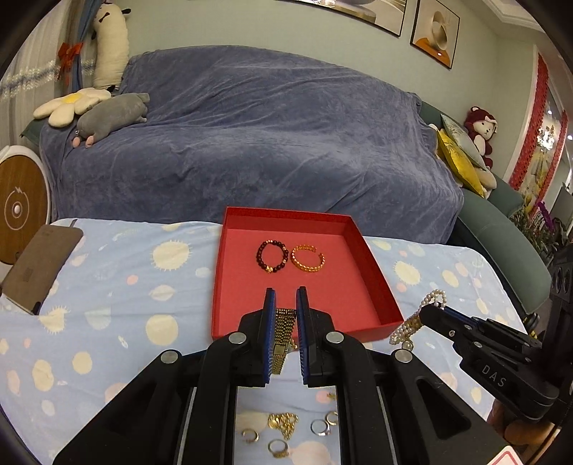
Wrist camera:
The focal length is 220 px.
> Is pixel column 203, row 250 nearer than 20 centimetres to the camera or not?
no
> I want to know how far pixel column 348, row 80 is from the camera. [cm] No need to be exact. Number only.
109
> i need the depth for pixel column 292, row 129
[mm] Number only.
1003
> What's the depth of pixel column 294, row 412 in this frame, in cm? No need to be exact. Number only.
19
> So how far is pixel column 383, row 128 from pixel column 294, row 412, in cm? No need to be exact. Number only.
139
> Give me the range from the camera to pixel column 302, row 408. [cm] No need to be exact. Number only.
19
